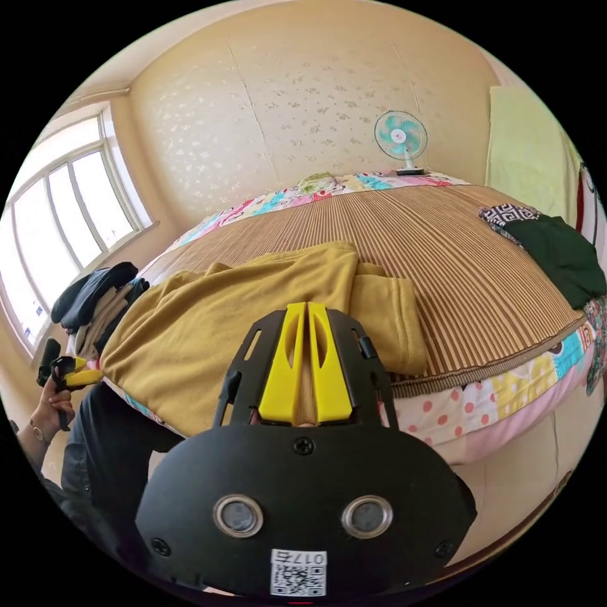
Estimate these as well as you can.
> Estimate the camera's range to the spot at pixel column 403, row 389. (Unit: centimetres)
12 centimetres
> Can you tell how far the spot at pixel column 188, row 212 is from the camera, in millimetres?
1436 millimetres
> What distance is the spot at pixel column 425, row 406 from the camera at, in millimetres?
102 millimetres
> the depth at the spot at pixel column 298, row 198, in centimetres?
87 centimetres
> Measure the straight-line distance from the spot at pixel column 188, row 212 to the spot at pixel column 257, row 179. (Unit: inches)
33 inches
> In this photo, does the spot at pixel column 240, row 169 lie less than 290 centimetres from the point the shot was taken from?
Yes
